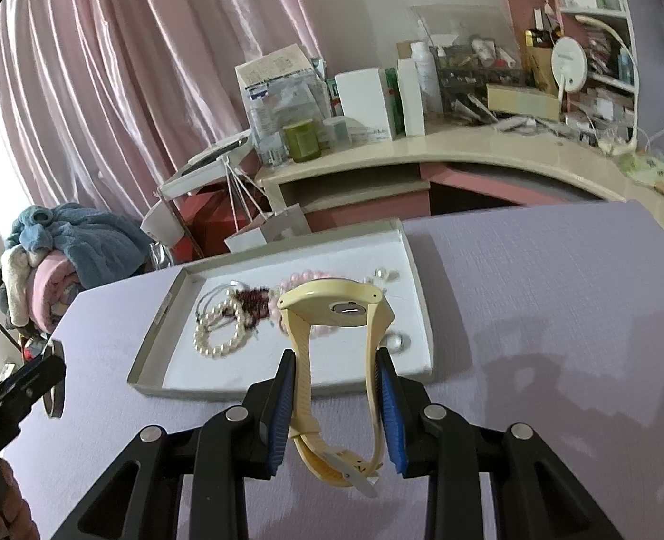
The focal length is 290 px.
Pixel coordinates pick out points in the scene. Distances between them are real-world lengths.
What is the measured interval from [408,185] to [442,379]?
55.0 centimetres

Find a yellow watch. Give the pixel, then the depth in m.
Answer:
(337, 303), 0.120 m

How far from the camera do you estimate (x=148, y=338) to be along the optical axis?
0.282 m

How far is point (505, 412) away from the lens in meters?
0.160

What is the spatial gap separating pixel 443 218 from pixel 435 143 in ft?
1.136

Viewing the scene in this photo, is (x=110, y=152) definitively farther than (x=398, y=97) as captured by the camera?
Yes

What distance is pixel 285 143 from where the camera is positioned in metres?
0.653

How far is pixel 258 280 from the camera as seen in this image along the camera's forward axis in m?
0.341

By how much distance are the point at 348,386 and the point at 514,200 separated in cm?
52.9

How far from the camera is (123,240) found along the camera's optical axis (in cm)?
96.7

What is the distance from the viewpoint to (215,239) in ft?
2.375

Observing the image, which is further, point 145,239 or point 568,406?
point 145,239

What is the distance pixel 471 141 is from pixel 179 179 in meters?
0.678

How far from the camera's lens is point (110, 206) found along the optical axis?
3.414 ft

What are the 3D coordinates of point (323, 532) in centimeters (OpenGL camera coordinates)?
(-0.6, -16.6, -13.0)

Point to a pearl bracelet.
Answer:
(216, 351)

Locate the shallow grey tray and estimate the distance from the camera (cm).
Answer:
[157, 337], 29.4 cm

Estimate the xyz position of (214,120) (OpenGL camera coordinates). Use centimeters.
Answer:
(-39.5, 50.6, -83.6)

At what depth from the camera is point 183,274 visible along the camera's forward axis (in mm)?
369

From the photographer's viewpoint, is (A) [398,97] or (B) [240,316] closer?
(B) [240,316]
